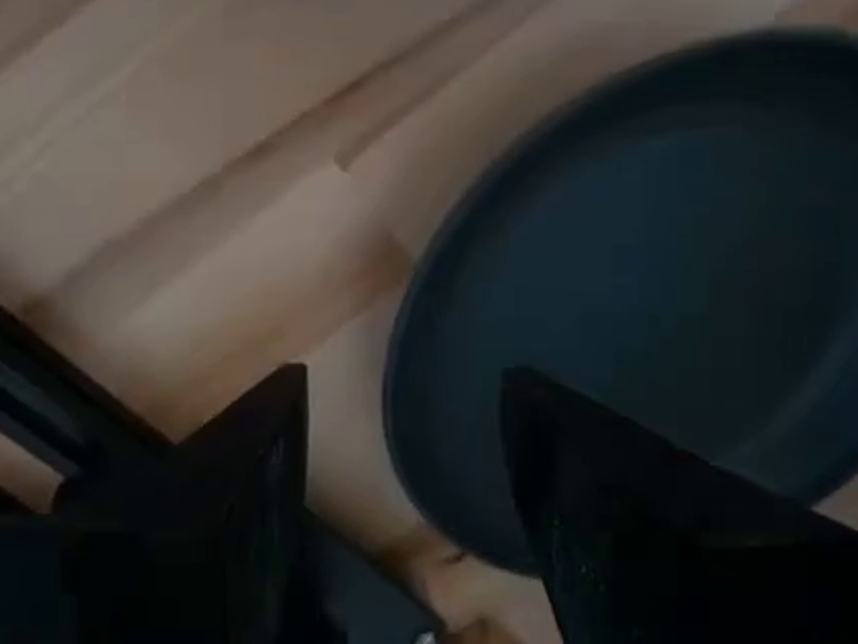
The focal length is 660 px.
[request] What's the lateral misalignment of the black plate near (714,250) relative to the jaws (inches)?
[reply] Right by 4 inches.
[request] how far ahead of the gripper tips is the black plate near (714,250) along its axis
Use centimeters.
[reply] Approximately 10 centimeters.
